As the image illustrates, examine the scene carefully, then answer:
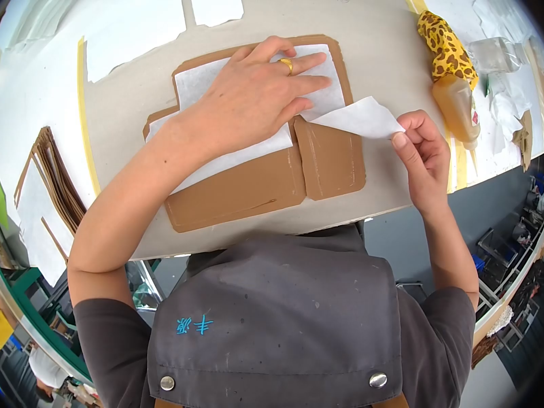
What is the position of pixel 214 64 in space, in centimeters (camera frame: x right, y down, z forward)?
(-6.1, -15.5, 18.7)

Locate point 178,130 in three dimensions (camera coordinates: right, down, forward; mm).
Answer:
(-72, -57, 143)

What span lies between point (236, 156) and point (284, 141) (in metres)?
0.05

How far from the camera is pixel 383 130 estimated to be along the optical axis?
0.17 meters

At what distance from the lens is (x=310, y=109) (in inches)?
8.15

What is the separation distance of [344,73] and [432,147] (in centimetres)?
13.0

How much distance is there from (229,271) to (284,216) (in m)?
0.10

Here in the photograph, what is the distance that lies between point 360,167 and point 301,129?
0.284 ft

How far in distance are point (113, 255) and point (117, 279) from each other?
37 millimetres

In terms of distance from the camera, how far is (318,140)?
0.22 meters

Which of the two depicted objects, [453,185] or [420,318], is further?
[453,185]

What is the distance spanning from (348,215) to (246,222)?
5.09 inches

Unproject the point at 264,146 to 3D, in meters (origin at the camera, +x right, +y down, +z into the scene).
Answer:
(-0.007, -0.057, 0.202)

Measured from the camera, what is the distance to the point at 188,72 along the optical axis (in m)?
0.19

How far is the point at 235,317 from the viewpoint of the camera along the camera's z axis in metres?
0.16

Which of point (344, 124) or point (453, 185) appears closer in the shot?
point (344, 124)

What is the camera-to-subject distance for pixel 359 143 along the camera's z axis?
0.23 meters

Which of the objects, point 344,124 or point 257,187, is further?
point 257,187

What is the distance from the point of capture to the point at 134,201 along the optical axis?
144 millimetres

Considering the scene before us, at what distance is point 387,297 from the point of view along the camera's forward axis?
151mm

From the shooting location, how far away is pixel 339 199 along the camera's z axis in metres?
0.25
